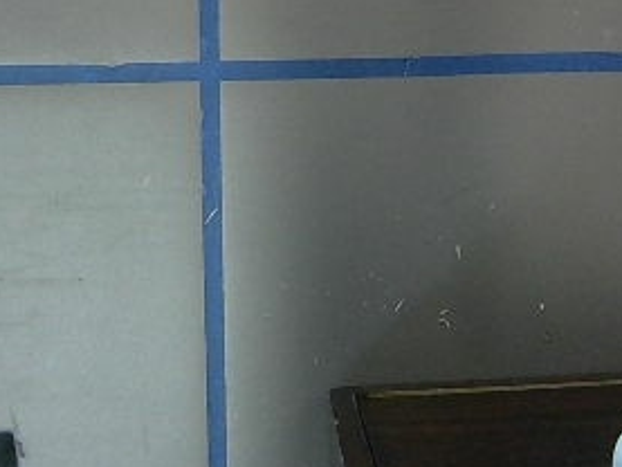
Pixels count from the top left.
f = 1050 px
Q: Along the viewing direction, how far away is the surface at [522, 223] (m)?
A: Close to 0.537 metres.
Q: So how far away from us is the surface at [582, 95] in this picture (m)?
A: 0.529 metres or so.
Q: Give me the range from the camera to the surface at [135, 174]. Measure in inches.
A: The camera is 20.7 inches from the surface at [135, 174].
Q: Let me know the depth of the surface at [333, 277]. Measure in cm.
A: Maybe 53.8 centimetres.
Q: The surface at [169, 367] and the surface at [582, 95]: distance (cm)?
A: Roughly 25.0 centimetres.
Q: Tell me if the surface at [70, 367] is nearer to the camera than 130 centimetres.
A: Yes
